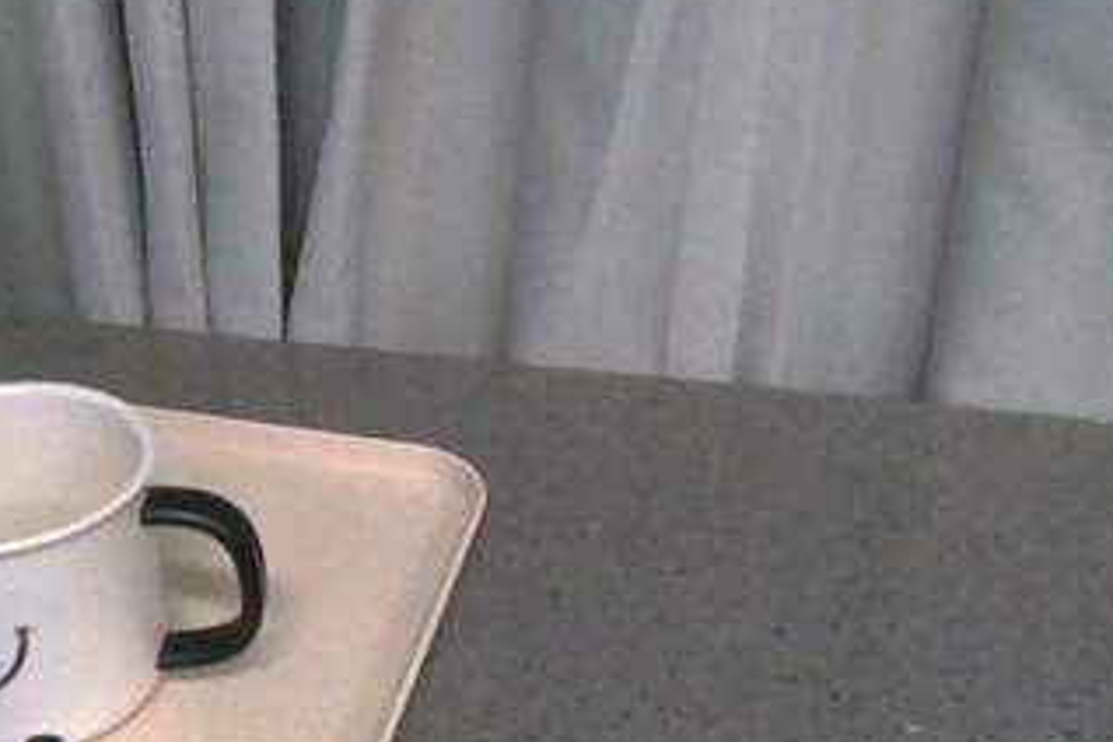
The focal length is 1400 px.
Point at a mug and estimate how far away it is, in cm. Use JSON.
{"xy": [1, 509], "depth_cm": 48.1}
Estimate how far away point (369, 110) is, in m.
0.62
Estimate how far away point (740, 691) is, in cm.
47.1
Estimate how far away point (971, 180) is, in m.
0.58
